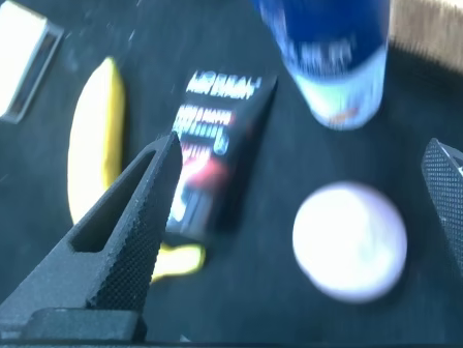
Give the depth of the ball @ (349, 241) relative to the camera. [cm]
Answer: It's 18.8 centimeters away.
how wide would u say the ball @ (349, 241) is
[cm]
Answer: 6.7 centimeters wide.
